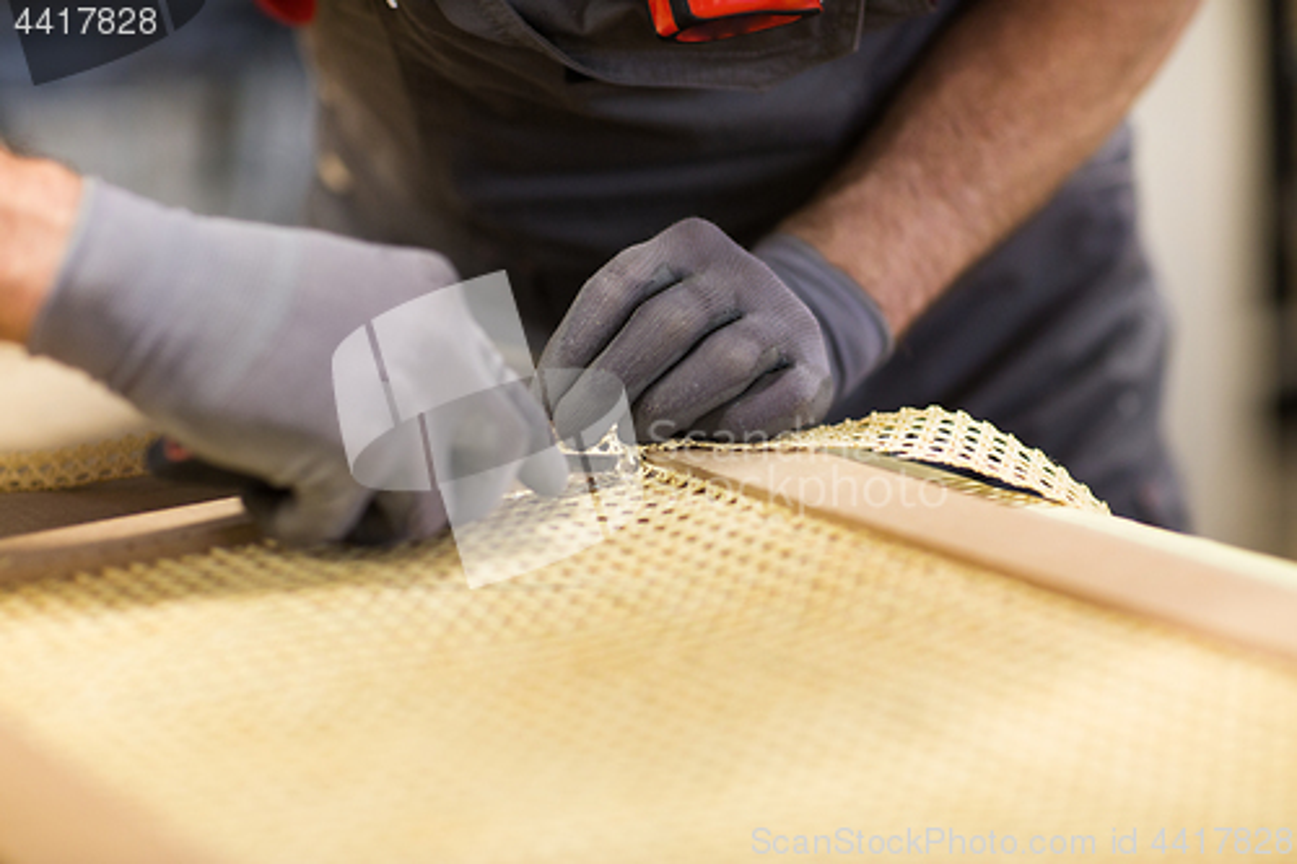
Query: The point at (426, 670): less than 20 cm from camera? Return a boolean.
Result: false
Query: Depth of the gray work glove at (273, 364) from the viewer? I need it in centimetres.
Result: around 51.6 cm
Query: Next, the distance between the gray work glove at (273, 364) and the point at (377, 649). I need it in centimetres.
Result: around 11.1 cm
